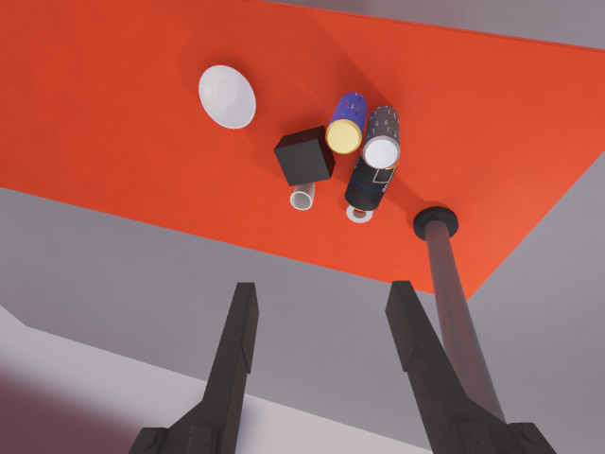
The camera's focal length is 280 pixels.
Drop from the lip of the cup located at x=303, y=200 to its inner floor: 6.2 centimetres
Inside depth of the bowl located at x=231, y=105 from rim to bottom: 2.3 centimetres
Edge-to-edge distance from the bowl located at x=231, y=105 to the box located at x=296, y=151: 6.5 centimetres
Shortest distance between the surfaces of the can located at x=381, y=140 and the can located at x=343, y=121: 0.7 centimetres
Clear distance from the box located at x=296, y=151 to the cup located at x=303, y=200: 1.4 centimetres
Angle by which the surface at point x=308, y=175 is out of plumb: 90 degrees
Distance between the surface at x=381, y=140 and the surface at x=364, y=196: 15.2 centimetres
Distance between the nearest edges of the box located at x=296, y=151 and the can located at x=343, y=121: 3.6 centimetres
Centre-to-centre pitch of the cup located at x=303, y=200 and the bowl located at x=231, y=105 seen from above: 23.6 centimetres
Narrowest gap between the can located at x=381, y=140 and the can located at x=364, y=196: 2.1 centimetres
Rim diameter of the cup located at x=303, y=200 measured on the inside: 4.2 centimetres
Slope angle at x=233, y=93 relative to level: 0 degrees
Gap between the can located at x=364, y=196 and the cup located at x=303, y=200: 6.5 centimetres
